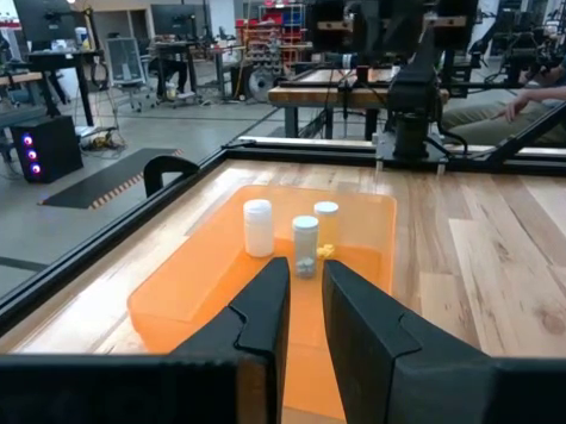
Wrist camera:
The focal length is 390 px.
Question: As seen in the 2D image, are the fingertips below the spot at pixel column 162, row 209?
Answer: yes

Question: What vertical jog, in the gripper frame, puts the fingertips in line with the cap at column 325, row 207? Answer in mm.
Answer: 86 mm down

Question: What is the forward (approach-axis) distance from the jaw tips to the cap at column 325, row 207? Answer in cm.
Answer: 31.2 cm

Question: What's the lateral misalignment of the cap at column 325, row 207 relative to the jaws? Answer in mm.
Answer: 46 mm to the right

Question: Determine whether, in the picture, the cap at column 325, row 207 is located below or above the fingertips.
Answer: above

